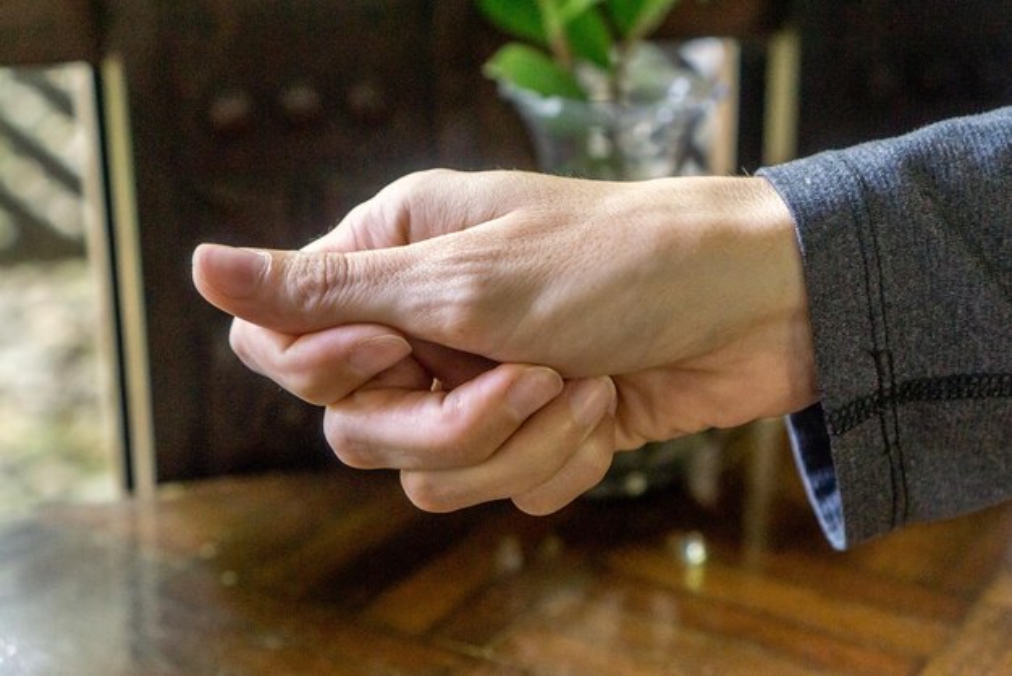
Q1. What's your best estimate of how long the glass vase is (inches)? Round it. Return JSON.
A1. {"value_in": 7}

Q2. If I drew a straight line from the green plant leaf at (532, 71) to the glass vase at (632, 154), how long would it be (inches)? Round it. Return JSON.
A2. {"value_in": 2}

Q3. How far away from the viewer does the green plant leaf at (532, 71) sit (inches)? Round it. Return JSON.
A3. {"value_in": 32}

